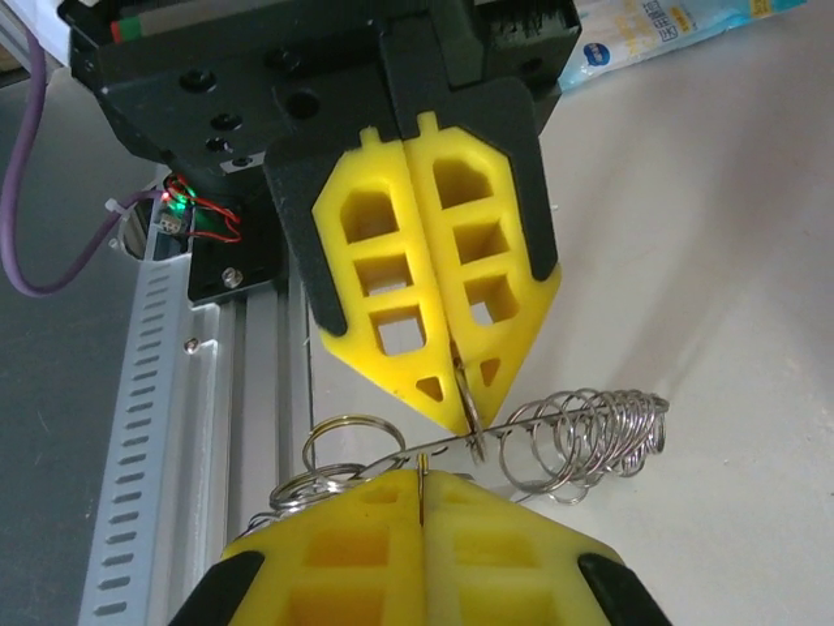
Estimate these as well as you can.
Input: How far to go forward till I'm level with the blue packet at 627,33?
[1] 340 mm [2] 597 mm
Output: 1
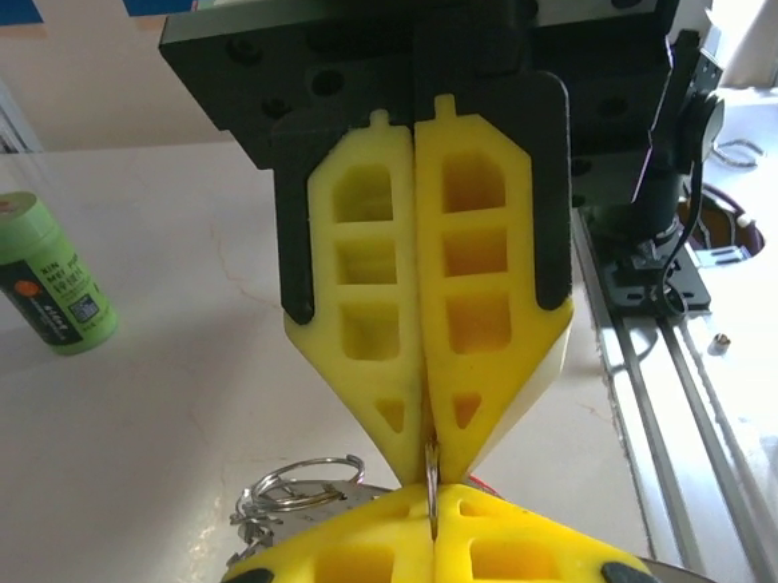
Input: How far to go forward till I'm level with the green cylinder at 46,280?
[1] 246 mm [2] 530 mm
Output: 1
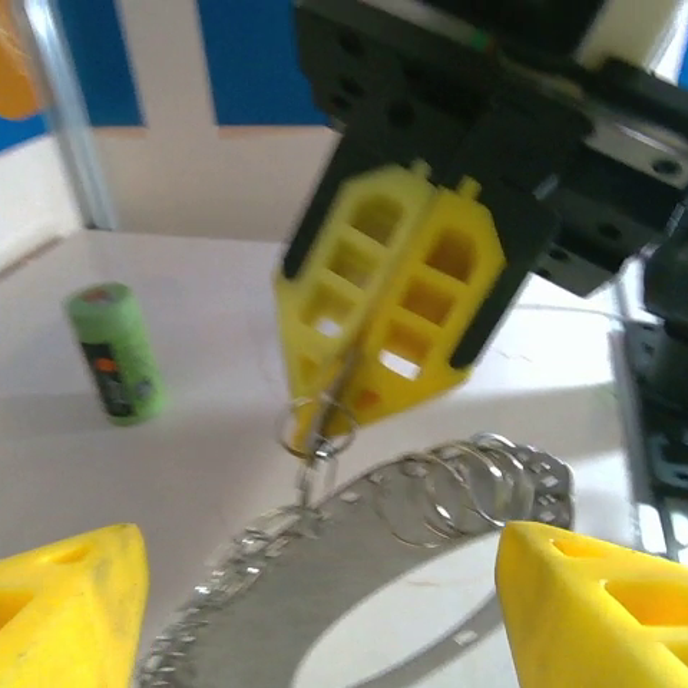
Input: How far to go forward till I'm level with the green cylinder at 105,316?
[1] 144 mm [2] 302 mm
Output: 2
